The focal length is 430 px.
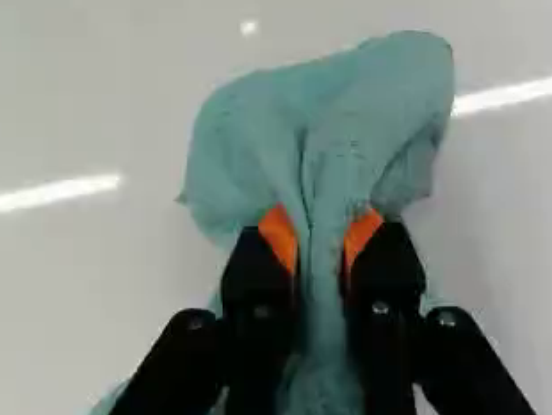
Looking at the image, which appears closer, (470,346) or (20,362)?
(470,346)

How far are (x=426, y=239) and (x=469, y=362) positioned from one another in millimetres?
163

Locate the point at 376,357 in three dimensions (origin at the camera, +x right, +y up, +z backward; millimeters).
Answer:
(27, -39, -118)

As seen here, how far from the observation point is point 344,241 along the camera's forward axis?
0.458 feet

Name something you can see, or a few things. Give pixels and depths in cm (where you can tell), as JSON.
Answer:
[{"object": "green towel", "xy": [319, 123]}, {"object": "tabletop", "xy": [88, 104], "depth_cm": 34.0}]

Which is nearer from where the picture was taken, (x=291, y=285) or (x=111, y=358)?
(x=291, y=285)

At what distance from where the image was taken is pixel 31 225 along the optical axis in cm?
32.0

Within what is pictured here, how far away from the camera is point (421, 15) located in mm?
311

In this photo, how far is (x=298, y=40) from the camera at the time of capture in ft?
1.062

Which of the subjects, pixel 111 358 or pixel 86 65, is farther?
pixel 86 65

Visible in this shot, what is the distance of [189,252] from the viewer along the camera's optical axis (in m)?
0.293

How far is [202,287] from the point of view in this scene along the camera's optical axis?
0.938 ft

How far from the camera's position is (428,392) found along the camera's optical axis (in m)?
0.130

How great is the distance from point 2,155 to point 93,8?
0.477ft

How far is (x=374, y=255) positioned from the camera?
0.138 metres

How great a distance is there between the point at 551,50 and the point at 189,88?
27.6cm

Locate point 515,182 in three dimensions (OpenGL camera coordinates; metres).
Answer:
(0.158, 0.016, -0.267)

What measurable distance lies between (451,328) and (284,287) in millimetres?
49
